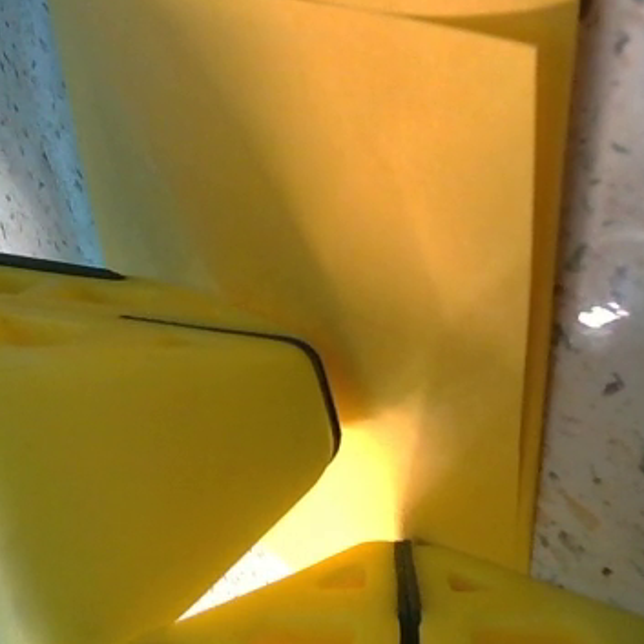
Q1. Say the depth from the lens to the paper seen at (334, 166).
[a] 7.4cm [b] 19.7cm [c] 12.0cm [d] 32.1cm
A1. [a] 7.4cm

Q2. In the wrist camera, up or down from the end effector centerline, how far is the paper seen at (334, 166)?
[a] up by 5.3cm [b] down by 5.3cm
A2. [a] up by 5.3cm

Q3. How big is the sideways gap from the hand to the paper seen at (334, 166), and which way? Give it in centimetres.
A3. left by 0.8cm

